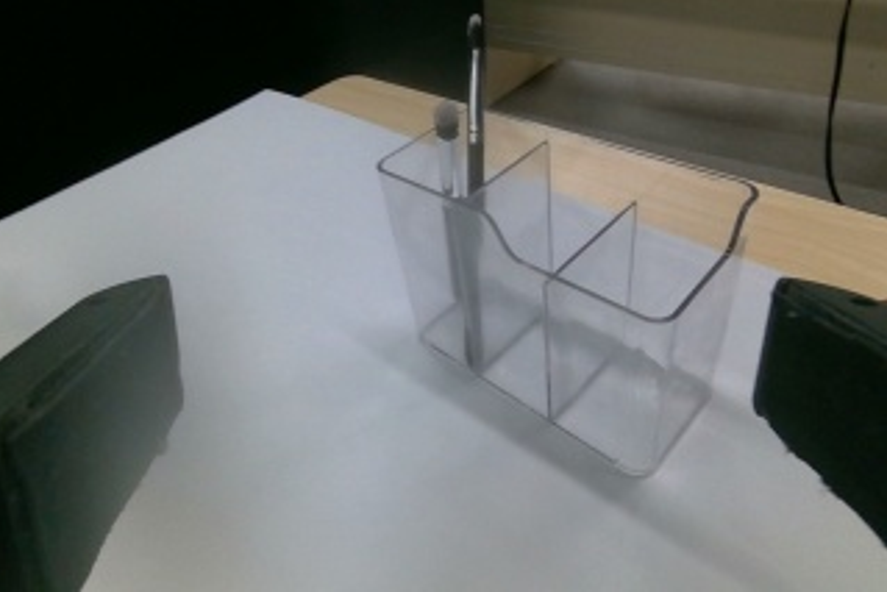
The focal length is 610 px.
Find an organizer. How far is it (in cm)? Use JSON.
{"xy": [568, 268], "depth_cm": 21.2}
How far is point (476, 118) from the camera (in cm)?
26.2
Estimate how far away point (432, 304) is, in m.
0.273
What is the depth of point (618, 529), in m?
0.215
